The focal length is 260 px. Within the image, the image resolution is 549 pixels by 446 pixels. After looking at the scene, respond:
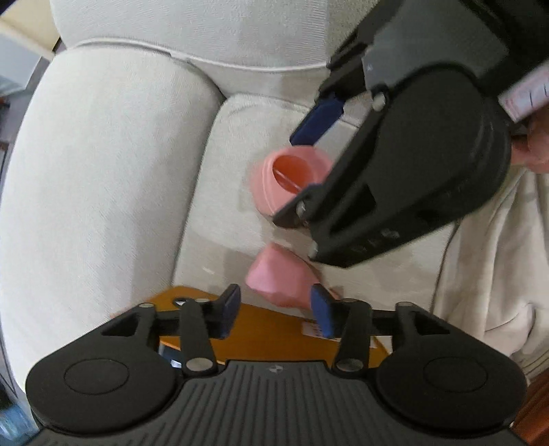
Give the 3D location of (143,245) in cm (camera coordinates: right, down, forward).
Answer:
(-13.5, 0.8, 24.2)

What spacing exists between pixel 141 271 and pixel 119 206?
0.073m

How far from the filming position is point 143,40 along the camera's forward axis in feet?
0.615

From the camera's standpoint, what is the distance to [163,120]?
0.226 metres

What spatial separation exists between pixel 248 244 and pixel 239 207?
1.42 inches

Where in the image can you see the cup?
[292, 178]

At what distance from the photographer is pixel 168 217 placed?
252 mm

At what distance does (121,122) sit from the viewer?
0.208 metres

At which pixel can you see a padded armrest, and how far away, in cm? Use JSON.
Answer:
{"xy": [102, 171], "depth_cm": 20.9}

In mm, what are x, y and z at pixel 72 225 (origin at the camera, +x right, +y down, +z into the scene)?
(-206, -12, 204)

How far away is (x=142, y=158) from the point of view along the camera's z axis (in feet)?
0.735

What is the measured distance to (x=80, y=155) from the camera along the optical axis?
7.83 inches

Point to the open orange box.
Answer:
(268, 329)

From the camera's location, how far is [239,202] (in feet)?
0.798

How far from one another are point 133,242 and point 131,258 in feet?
0.059

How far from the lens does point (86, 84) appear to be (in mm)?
188

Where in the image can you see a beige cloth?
(487,274)

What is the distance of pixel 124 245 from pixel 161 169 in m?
0.086
